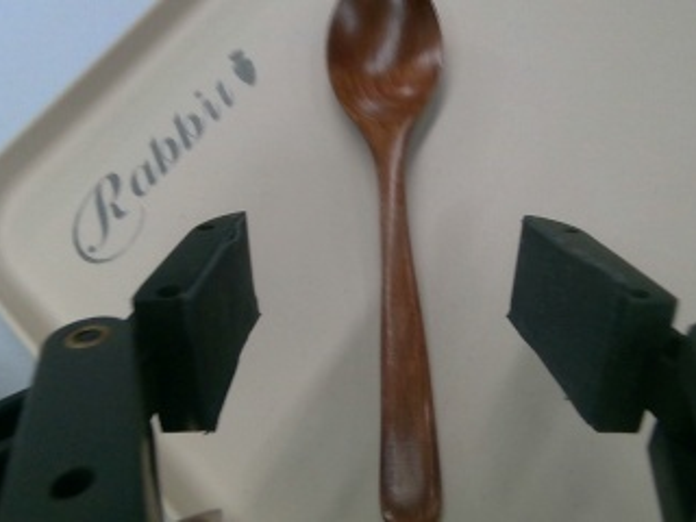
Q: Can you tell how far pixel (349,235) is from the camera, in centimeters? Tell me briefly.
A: The distance between the lens and pixel (349,235) is 15.8 cm.
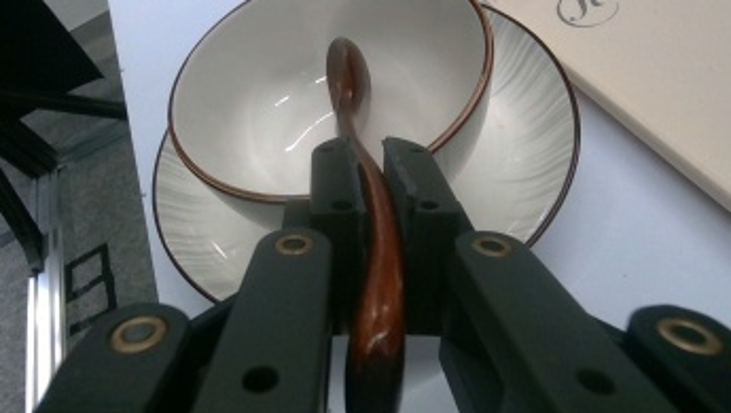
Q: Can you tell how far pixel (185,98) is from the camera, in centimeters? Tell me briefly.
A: The distance between the lens and pixel (185,98) is 16.9 cm.
